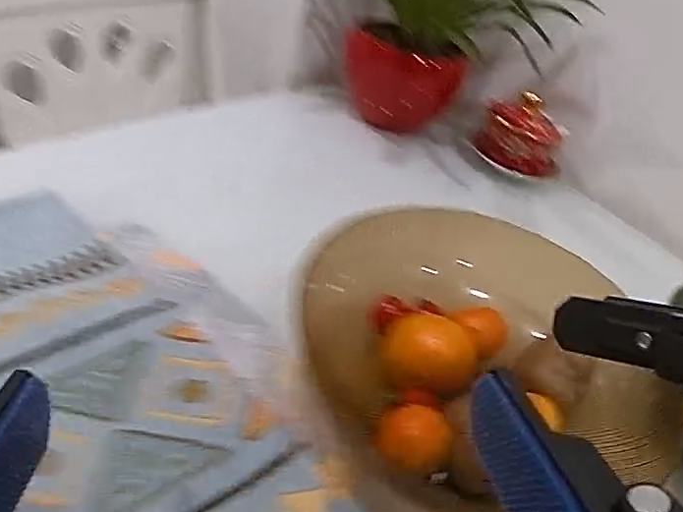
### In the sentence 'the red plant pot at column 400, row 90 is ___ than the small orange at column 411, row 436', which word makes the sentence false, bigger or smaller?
Smaller.

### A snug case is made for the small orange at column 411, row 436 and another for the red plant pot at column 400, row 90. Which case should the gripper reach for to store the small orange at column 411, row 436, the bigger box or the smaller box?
The smaller box.

